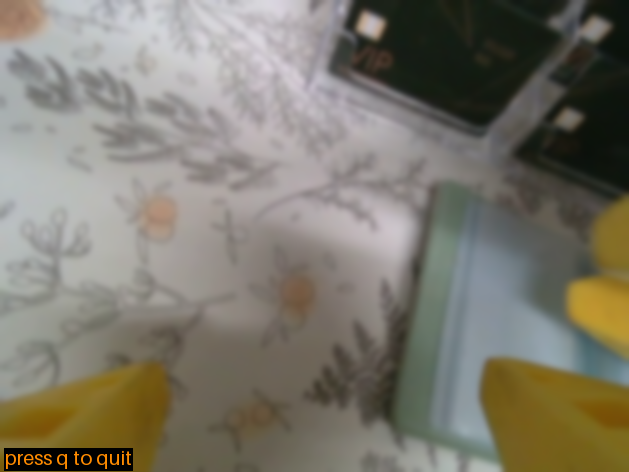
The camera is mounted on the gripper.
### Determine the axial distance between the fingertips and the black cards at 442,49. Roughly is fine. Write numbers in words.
twelve centimetres

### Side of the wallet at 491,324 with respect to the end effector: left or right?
right

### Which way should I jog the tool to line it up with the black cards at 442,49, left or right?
right

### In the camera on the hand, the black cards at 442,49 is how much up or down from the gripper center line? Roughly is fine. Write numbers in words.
up seven centimetres

